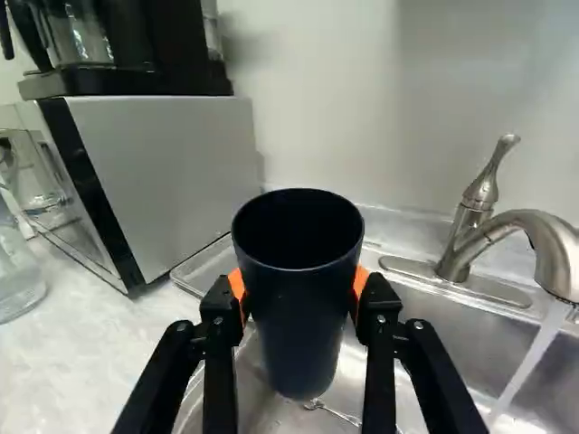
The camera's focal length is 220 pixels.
Depth reading at the spot at pixel (290, 279) (centimeters)?
9.6 cm
Depth reading at the spot at pixel (355, 150) (centimeters)?
49.1 cm
Depth reading at the spot at pixel (156, 400) (centimeters)?
8.4 cm
Depth reading at the spot at pixel (490, 355) (centimeters)?
36.3 cm
Depth reading at the spot at pixel (120, 55) (centimeters)?
33.5 cm
